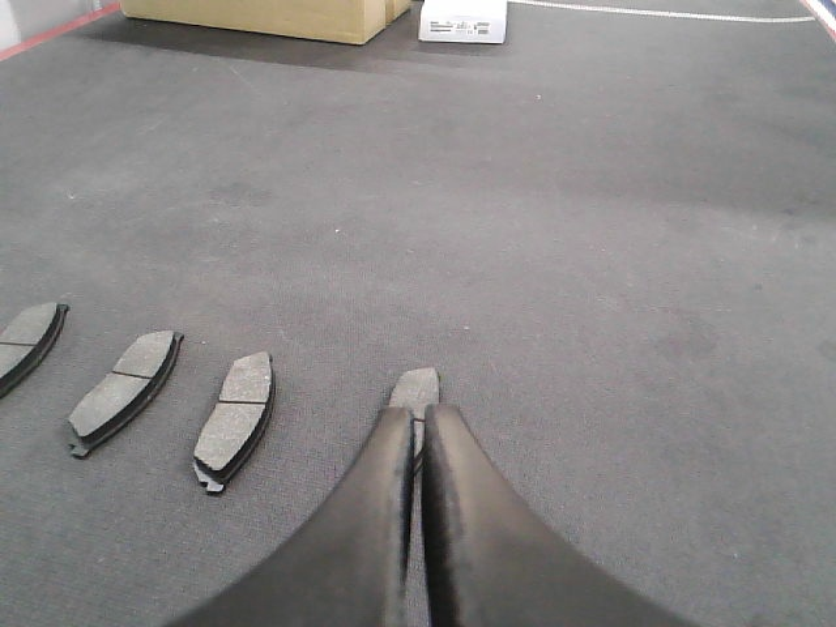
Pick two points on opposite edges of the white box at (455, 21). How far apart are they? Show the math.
Physical size ≈ 13.7 cm
Edge pixels: (421, 21), (506, 21)
Size in the image = 506 - 421 = 85 px
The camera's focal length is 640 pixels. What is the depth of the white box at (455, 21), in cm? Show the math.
Depth = focal length · physical size / size in the image = 640 · 13.7 / 85 = 103.2 cm
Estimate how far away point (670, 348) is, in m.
0.488
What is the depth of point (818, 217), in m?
0.642
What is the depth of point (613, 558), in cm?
35.5
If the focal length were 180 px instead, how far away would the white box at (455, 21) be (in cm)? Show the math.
Depth = focal length · physical size / size in the image = 180 · 13.7 / 85 = 29.0 cm
